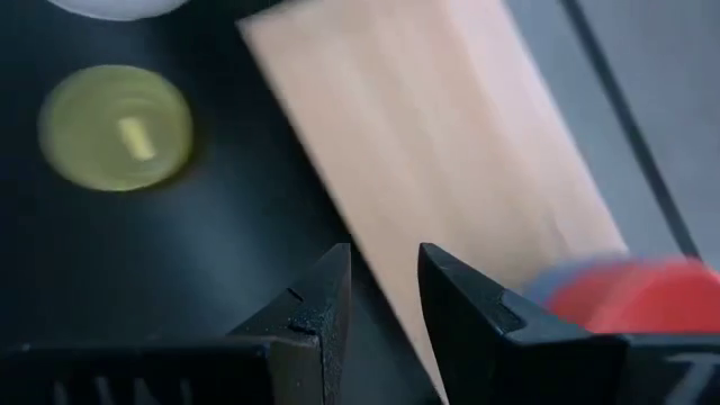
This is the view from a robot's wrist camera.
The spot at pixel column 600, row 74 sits 1488 mm from the camera.
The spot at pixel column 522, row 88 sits 298 mm from the camera.
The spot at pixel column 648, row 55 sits 1515 mm from the camera.
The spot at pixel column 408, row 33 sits 282 mm from the camera.
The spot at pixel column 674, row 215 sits 1493 mm from the camera.
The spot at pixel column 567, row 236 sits 300 mm from the camera.
